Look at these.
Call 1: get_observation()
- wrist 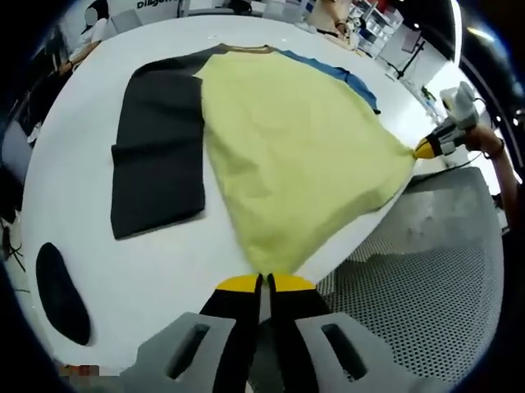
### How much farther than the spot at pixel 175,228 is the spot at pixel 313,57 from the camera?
Approx. 263mm

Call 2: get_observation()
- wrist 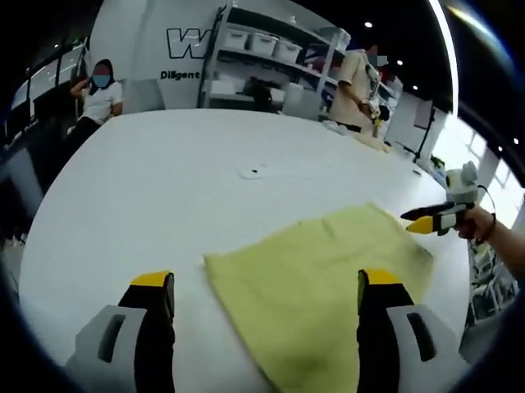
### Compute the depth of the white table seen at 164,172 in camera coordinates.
Approx. 273mm

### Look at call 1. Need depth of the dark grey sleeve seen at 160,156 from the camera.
Approx. 135mm

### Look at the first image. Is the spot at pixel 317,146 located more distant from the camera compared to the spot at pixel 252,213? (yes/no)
Yes

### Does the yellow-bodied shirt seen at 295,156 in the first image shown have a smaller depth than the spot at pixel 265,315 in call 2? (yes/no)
No

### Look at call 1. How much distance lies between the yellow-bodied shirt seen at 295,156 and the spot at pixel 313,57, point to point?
Approx. 443mm

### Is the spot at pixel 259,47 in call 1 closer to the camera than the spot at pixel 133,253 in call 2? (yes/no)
No

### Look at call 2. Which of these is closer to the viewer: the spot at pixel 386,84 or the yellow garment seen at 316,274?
The yellow garment seen at 316,274

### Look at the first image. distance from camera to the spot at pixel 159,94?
Approx. 159mm

